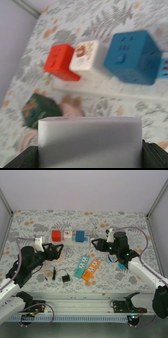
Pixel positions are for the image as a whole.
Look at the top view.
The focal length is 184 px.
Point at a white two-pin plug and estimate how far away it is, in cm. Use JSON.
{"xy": [90, 152], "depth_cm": 8.4}
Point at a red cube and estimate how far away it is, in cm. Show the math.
Location: (59, 62)
Edges: (56, 45), (63, 80)
Apparent size = sqrt((63 - 56)^2 + (80 - 45)^2) = 36 px
Physical size ≈ 7.6 cm
Depth = focal length * physical size / apparent size = 184 * 7.6 / 36 = 38.8 cm
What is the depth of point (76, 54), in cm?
33.1
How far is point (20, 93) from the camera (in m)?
0.617
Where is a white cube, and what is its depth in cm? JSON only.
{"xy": [89, 58], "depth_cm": 30.5}
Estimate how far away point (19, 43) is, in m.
0.769
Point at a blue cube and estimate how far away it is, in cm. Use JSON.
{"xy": [131, 56], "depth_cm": 24.7}
